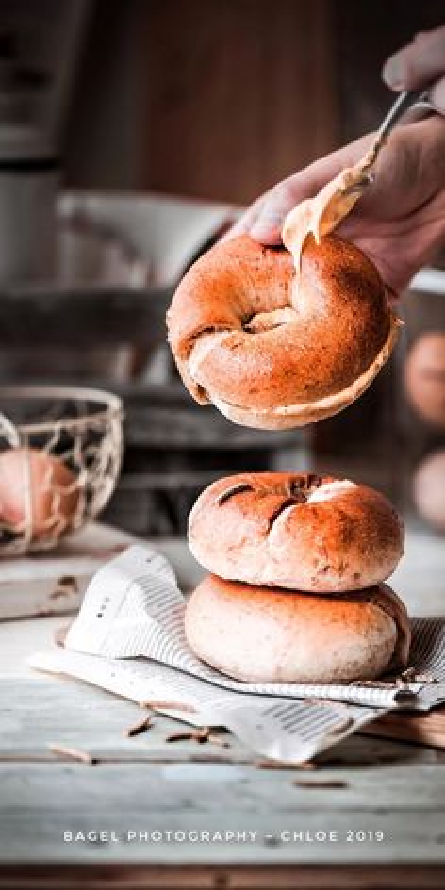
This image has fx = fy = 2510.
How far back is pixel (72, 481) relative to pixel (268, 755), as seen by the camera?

Relative to the camera, pixel (72, 481) is deeper than pixel (268, 755) by 319 mm.

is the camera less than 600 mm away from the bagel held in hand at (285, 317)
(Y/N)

N

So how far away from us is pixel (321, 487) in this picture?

Along the camera's viewing axis, pixel (321, 487) is 1197 mm out.

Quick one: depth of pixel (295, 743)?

Pixel (295, 743) lies at roughly 1078 mm from the camera.

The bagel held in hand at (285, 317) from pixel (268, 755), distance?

A straight line from the bagel held in hand at (285, 317) to pixel (268, 755) would be 206 mm long.

